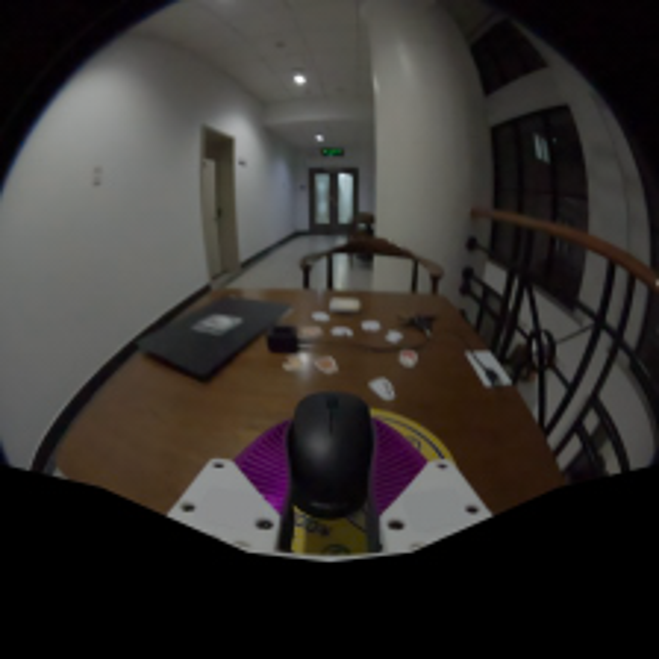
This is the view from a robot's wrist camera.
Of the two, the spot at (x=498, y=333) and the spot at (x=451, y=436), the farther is the spot at (x=498, y=333).
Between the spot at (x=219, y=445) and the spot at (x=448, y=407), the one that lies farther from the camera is the spot at (x=448, y=407).
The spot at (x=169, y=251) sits 82.6 inches from the camera.
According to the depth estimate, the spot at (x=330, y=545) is 6.4 inches from the camera.
